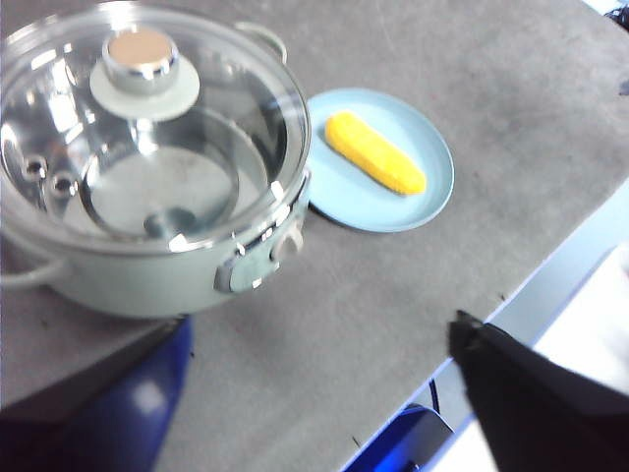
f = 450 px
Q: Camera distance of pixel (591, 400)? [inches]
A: It's about 3.2 inches away.
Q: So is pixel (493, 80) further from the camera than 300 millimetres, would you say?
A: Yes.
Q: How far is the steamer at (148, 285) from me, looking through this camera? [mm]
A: Estimated at 315 millimetres.
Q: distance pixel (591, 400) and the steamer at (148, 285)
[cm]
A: approx 28.9 centimetres
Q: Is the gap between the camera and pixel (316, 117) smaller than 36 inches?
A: Yes.
